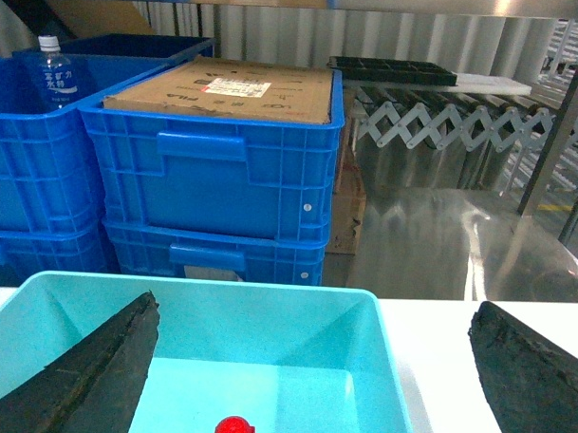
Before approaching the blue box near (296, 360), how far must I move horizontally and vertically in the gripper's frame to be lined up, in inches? right by 0.2 inches and down by 9.7 inches
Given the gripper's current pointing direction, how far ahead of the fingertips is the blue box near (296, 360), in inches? 7.4 inches
